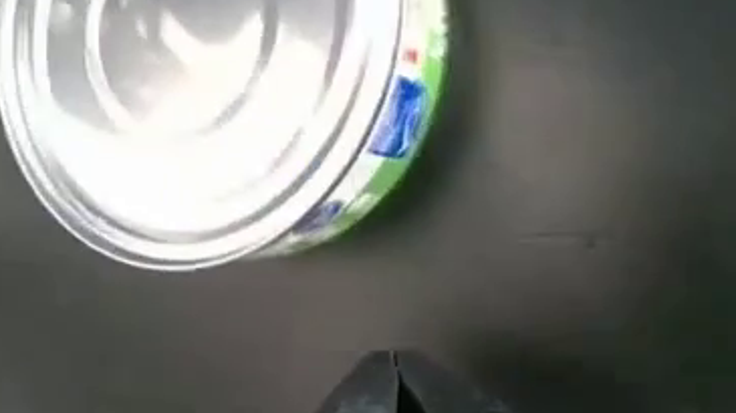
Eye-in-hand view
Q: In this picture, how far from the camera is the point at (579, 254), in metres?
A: around 0.123 m
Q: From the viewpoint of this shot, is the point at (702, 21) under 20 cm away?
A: yes
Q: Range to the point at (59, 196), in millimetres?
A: around 128 mm
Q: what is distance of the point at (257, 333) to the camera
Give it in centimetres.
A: around 14.8 cm
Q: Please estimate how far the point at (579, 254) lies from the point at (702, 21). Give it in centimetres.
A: around 4.4 cm
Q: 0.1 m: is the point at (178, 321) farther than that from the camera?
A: yes
